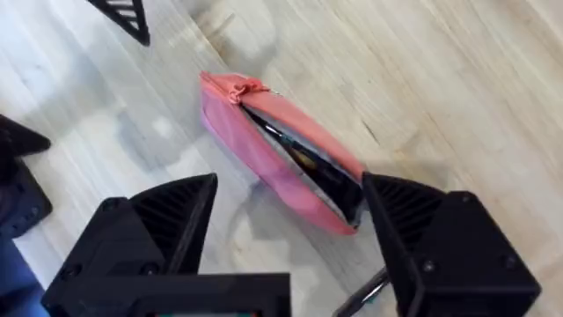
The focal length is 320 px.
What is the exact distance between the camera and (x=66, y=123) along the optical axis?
41.5cm

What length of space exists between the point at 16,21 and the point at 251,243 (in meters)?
0.426

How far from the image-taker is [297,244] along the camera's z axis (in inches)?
15.04

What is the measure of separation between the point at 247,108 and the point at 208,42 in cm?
15.9

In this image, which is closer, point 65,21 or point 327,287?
point 327,287

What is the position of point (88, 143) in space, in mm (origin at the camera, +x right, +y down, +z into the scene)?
(-252, -13, 411)

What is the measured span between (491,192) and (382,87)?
0.170 meters

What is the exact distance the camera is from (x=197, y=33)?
402 mm

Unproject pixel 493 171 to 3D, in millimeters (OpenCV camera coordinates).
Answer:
(236, 20, 363)

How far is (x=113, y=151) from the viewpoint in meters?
0.408

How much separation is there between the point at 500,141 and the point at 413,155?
9.6cm

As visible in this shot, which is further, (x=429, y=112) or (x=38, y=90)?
(x=38, y=90)

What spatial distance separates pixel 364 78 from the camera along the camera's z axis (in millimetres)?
380

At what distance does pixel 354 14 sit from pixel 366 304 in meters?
0.340

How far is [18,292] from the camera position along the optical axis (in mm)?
412

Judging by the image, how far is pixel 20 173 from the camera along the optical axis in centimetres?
40.9

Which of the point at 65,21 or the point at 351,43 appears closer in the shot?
the point at 351,43

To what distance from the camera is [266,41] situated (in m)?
0.393

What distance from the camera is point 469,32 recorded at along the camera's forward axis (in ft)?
1.213

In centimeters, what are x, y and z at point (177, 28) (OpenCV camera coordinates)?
(-13.6, -15.7, 40.4)

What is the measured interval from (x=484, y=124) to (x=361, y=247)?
0.198m
